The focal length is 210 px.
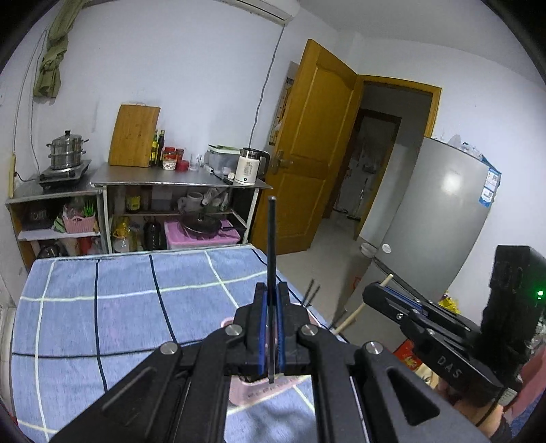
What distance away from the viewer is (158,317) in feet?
1.213

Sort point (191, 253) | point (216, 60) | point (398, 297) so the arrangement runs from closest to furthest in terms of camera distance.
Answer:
1. point (398, 297)
2. point (191, 253)
3. point (216, 60)

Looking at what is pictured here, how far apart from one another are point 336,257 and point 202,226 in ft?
5.370

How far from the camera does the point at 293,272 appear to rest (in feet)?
6.182

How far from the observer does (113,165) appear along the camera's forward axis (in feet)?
3.580

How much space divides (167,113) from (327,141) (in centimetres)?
132.6

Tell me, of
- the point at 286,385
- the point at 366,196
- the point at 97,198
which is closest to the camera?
the point at 286,385

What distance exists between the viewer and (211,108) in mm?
1346

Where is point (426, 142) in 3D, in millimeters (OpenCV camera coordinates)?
(824, -482, 798)

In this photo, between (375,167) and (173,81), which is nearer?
(173,81)

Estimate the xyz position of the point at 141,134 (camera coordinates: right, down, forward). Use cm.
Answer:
(-87.6, -68.1, 111.9)

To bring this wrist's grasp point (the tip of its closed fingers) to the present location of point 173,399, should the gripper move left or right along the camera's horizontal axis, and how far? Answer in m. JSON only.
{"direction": "left", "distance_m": 0.030}

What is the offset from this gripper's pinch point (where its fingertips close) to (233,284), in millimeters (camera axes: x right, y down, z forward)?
(-95, 97, 409)

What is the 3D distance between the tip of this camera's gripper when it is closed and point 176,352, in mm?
76

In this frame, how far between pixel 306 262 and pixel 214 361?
2092mm

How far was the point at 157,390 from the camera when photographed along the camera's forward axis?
0.146 feet

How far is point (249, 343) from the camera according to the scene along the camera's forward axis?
0.245 feet

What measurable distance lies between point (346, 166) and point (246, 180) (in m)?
2.539

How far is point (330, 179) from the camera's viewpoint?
195.2 cm

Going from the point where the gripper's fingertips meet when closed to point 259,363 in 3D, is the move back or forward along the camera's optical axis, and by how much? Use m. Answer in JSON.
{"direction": "back", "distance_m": 0.065}

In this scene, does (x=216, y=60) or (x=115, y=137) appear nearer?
(x=115, y=137)

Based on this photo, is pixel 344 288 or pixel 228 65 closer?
pixel 228 65

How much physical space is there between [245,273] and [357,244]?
8.910ft

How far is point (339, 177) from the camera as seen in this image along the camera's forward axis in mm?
3239

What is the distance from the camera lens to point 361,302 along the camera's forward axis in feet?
3.939

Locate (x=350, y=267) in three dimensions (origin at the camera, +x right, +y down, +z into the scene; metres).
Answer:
(0.922, 0.384, 2.258)

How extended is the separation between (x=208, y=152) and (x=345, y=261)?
74.06 inches
